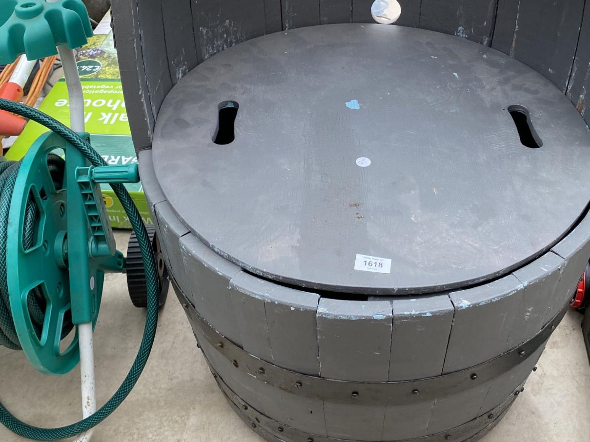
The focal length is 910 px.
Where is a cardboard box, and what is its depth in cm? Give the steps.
Pixel: (95, 118)
Endpoints: (95, 28), (118, 227)
Size in the image = √((118 − 95)² + (227 − 28)²) = 200 px
True size ≈ 32.0 cm
Distance from the camera = focal length × true size ÷ size in the image = 910 × 32.0 ÷ 200 = 145.6 cm
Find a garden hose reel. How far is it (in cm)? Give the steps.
Pixel: (55, 252)
Endpoints: (48, 373), (67, 143)
Size in the image = √((67 − 48)² + (373 − 143)²) = 231 px
True size ≈ 27.1 cm
Distance from the camera = focal length × true size ÷ size in the image = 910 × 27.1 ÷ 231 = 106.8 cm
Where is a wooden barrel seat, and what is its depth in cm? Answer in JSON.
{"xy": [356, 121], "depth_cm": 108.3}
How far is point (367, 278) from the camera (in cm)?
87.2
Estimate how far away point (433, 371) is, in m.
0.902
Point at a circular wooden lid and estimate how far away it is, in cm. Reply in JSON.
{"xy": [374, 158], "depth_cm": 102.4}
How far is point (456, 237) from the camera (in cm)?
92.0
